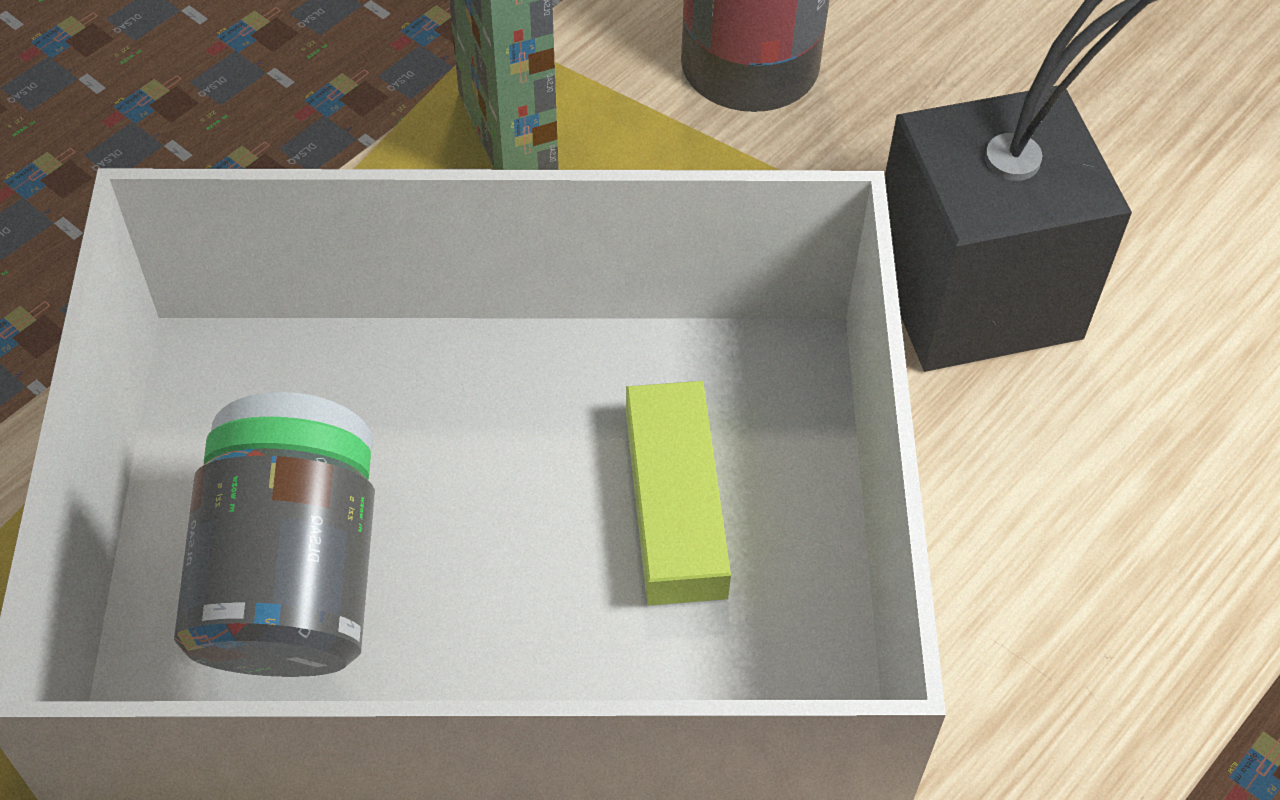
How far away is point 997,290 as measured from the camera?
3.044ft

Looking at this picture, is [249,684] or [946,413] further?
[946,413]

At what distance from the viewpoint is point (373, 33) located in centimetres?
237.4

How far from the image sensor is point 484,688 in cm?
86.3

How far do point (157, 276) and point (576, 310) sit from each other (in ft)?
0.751

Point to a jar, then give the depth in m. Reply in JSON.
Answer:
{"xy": [277, 549], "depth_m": 0.742}

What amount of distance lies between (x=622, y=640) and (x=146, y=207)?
33.1cm

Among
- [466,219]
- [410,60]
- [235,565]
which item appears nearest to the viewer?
[235,565]

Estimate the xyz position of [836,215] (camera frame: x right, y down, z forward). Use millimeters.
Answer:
(103, -96, 919)

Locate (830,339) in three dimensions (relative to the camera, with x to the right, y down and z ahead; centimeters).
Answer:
(10.7, -3.4, 98.5)

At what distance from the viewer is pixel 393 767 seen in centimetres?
77.4

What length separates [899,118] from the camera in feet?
3.062

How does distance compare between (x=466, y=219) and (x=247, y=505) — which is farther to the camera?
(x=466, y=219)

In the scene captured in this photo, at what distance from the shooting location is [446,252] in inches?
37.07

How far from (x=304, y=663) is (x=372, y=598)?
0.400 feet

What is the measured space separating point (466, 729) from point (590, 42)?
1.734 ft

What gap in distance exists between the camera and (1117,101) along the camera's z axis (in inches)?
43.19

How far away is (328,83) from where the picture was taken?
2321 mm
